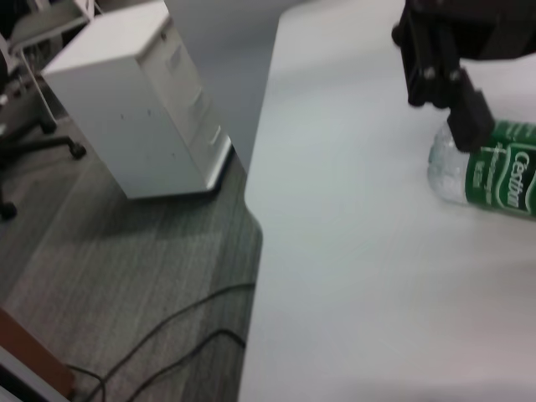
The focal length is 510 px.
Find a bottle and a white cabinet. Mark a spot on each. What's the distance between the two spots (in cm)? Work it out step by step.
Bottle: at (494, 172), depth ≈ 31.3 cm
White cabinet: at (143, 110), depth ≈ 149.4 cm
Gap across the image ≈ 57.4 cm
Depth gap = 149.4 − 31.3 = 118.1 cm
Straight-line distance = √(gap across the image² + depth gap²) = √(57.4² + 118.1²) = 131.3 cm
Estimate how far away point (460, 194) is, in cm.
34.0
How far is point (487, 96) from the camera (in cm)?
44.7
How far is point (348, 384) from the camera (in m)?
0.294
